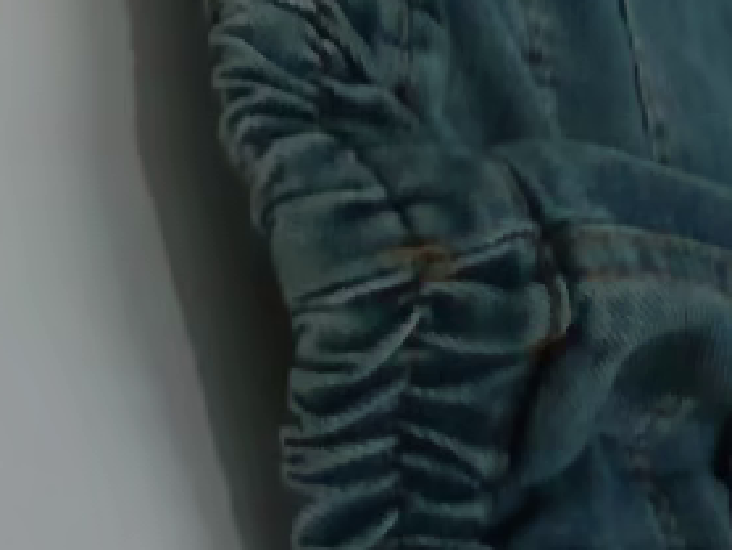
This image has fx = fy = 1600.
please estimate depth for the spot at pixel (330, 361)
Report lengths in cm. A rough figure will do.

24

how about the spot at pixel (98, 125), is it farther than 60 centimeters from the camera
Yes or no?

No.

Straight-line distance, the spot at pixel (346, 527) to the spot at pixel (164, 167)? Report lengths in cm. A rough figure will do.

6

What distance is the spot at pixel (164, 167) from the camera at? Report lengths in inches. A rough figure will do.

10

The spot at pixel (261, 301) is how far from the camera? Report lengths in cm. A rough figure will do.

26

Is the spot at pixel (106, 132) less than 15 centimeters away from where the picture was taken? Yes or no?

No.

